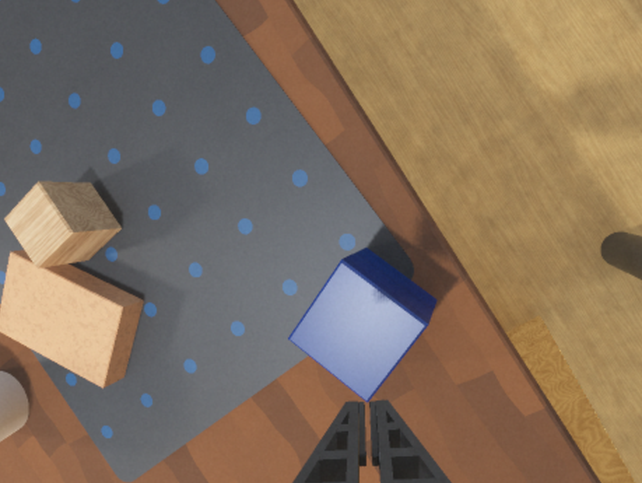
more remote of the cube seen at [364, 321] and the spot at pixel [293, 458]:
spot at pixel [293, 458]
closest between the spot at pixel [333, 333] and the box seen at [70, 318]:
spot at pixel [333, 333]
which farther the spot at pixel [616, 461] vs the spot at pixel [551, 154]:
spot at pixel [551, 154]
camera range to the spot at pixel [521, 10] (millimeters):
1024
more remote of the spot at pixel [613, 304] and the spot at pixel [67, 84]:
spot at pixel [613, 304]
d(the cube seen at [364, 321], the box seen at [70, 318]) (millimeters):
240
